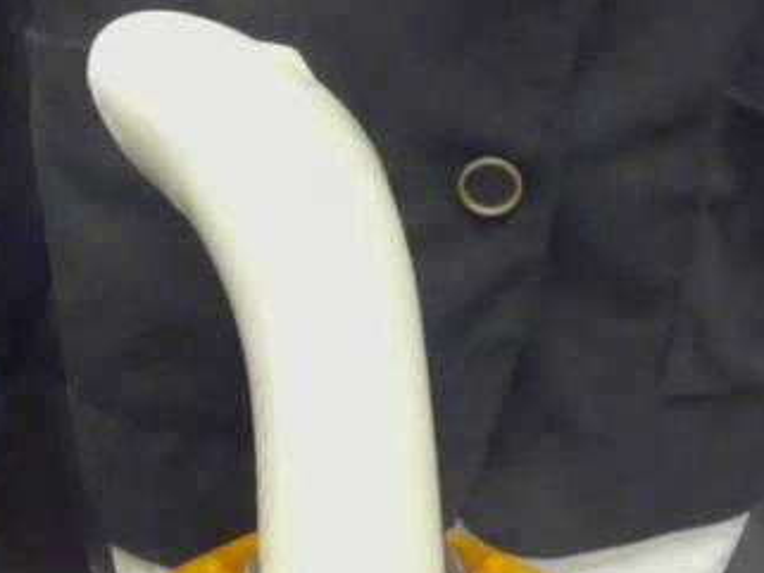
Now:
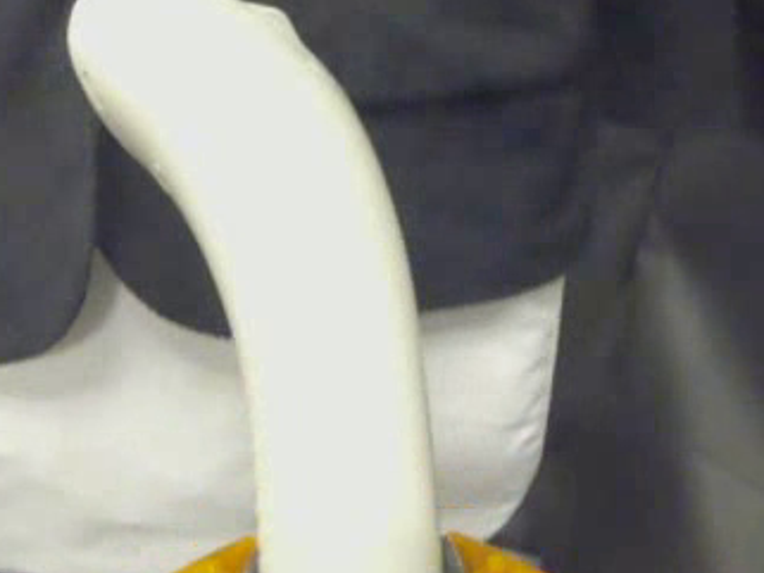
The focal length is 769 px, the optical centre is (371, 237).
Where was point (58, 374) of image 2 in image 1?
out of view
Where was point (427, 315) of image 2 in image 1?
[662, 536]
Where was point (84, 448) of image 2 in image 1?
out of view
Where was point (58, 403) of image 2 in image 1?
out of view
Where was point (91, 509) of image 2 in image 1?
out of view
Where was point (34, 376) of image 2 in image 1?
out of view
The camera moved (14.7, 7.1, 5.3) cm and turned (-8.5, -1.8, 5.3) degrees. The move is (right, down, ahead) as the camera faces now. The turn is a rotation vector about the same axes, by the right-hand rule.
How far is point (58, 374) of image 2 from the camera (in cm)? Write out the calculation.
In image 1: out of view, so can't triangulate
Depth by eye ≈ 28.5 cm
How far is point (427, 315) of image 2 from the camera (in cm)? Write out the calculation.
In image 1: (662, 536)
Lens distortion: too large to triangulate
Depth by eye ≈ 29.8 cm
